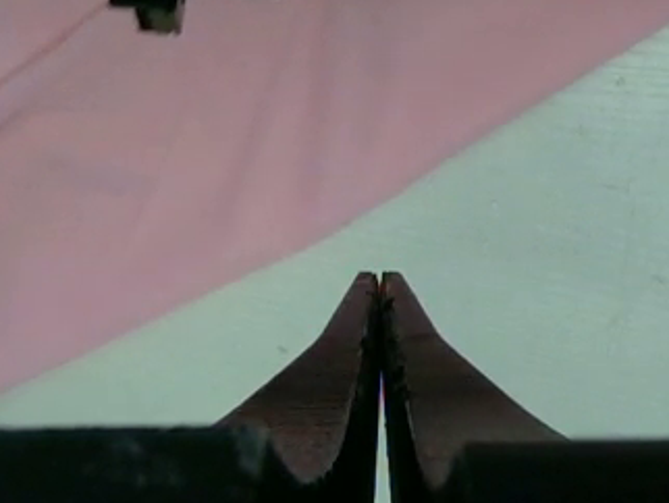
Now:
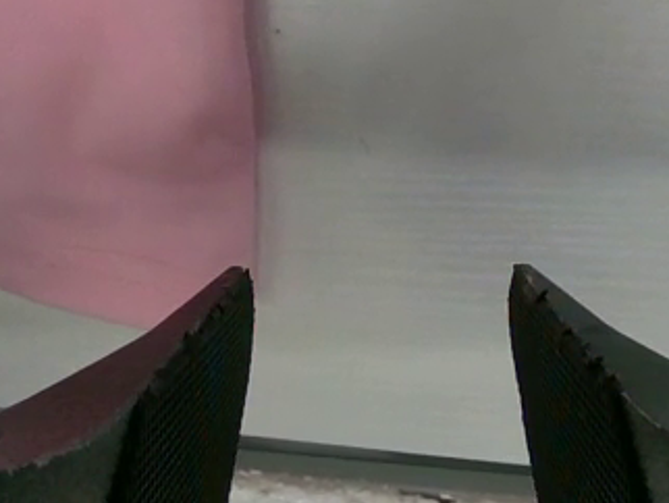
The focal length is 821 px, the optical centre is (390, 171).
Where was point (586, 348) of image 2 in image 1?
on the gripper
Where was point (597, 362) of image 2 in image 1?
on the gripper
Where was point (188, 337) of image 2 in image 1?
on the gripper
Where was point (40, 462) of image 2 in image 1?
on the gripper
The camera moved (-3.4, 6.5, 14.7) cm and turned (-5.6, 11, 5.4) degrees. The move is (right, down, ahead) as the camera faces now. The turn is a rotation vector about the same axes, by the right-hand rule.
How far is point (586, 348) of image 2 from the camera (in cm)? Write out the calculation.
In image 1: it moves with the camera, so can't triangulate
Depth by eye ≈ 10.5 cm
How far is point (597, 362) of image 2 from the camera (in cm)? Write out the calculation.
In image 1: it moves with the camera, so can't triangulate
Depth by eye ≈ 10.0 cm
